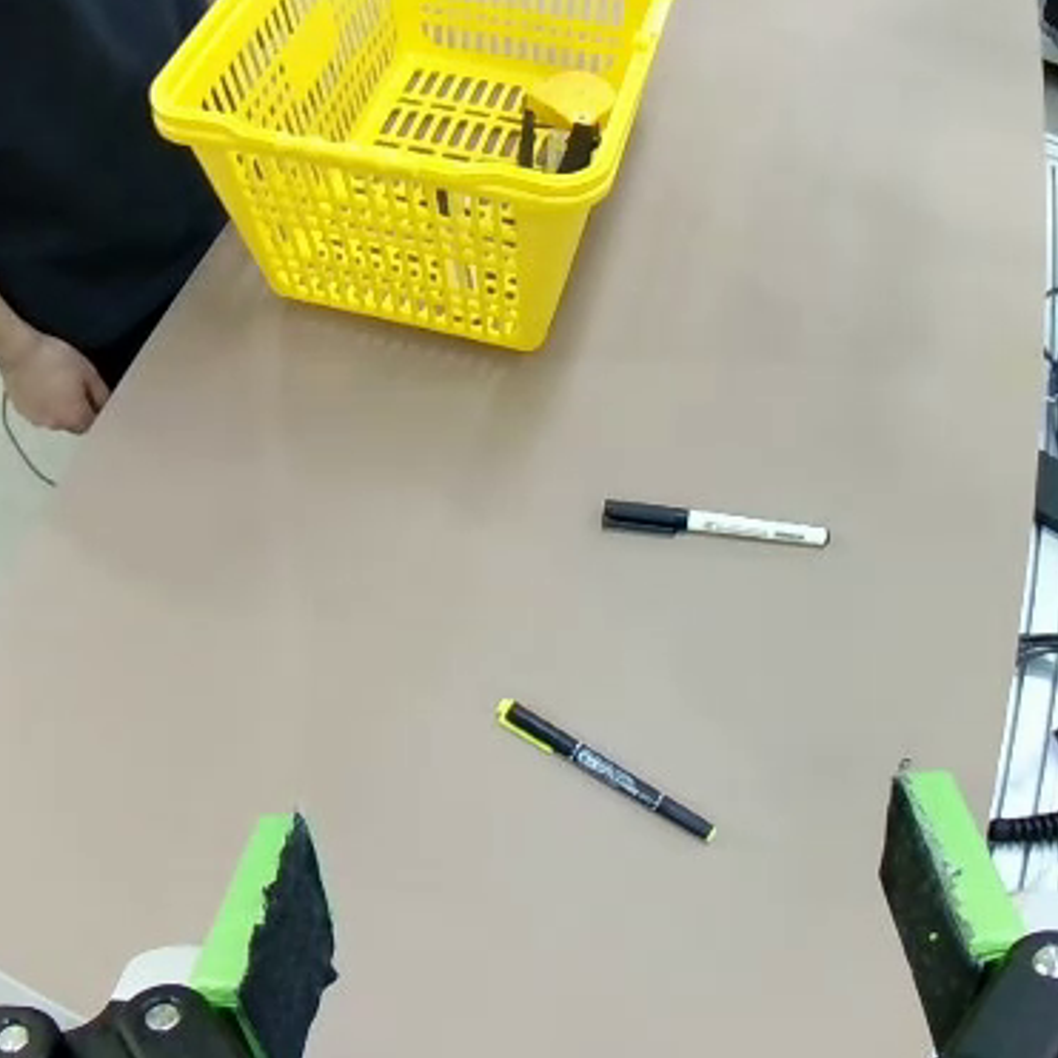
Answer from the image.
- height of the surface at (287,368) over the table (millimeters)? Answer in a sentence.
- It's 0 millimeters up.
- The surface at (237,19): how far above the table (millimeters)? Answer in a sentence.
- It's 187 millimeters up.
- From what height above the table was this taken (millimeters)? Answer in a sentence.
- The camera is at 543 millimeters.
